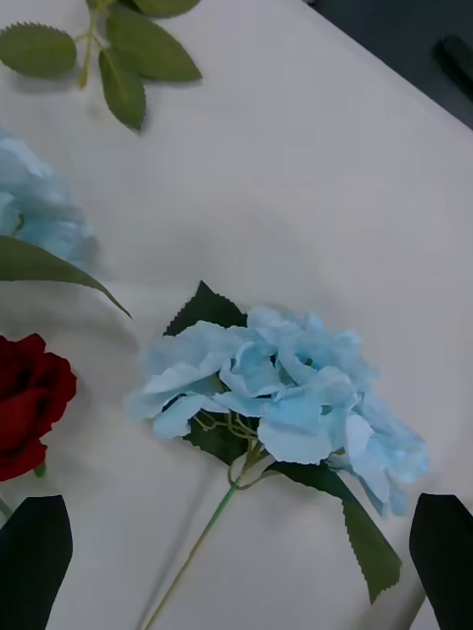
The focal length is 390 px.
Let me know the depth of the surface at (382, 234). Answer: 27.9 cm
I need the actual distance from the surface at (293, 112) to the surface at (66, 355), not the on-screen one. Answer: 22.3 cm
Order the surface at (168, 127) and the surface at (264, 336) by distance to the camera: which is closest? Answer: the surface at (264, 336)
Depth to the surface at (190, 540), please. Answer: 26.8 cm
Tell me the distance from the viewpoint to the surface at (428, 131). Answer: 28.0 cm
So how far away from us is the surface at (293, 112) in this picture? Answer: 26.4 cm
Now find how far the surface at (428, 131) is from the surface at (168, 127). Answer: 18.8 cm
